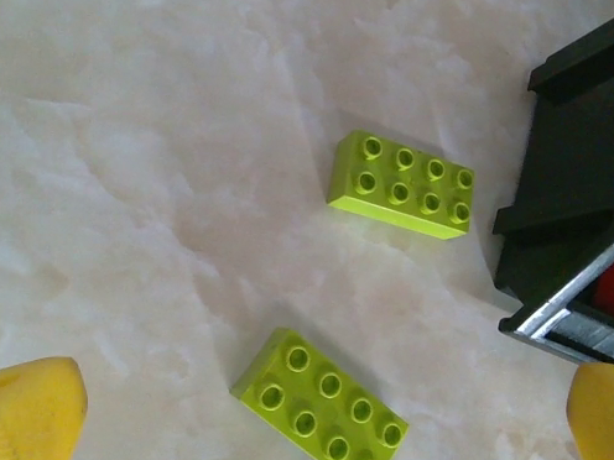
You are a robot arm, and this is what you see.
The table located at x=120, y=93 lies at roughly 197 millimeters from the camera.
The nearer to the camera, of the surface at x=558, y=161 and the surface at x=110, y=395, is the surface at x=110, y=395.
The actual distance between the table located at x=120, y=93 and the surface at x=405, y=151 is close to 121 millimeters.
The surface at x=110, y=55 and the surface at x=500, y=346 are 222 millimeters apart.
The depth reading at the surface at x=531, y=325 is 203 millimeters.
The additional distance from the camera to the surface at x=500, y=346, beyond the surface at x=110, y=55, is 41 millimeters.
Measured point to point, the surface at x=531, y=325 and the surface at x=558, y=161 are 84 millimeters apart.
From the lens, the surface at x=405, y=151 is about 212 millimeters away.
